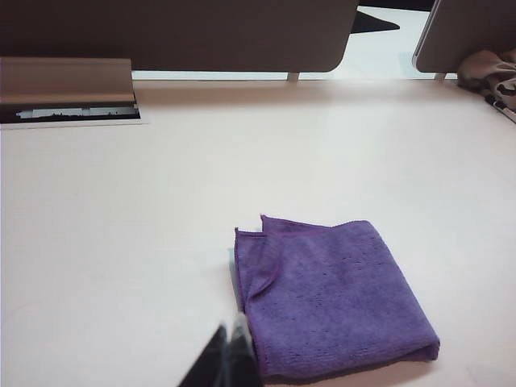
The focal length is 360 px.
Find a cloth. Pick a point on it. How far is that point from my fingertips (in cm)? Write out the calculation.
Where the fingertips would meet: at (229, 341), depth ≈ 9.5 cm
Cloth: at (330, 293), depth ≈ 33.1 cm
Ahead = object depth - fingertip depth = 33.1 - 9.5 = 23.6 cm
Right of the fingertips ≈ 6.9 cm
Down from the fingertips ≈ 5.2 cm
Straight-line distance = √(ahead² + right² + down²) = √(23.6² + 6.9² + 5.2²) = 25.1 cm
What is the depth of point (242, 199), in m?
0.435
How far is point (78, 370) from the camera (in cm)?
26.0
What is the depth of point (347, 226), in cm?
39.0
